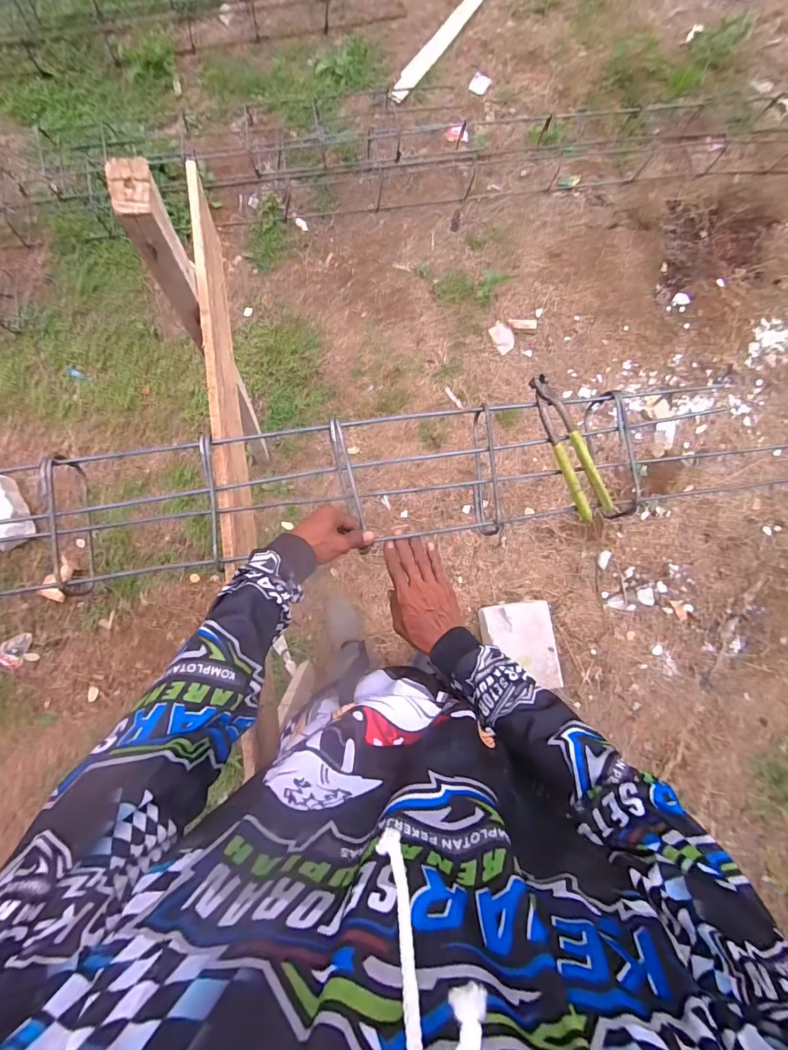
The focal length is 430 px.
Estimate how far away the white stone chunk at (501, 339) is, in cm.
147.7
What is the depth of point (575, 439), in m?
0.602
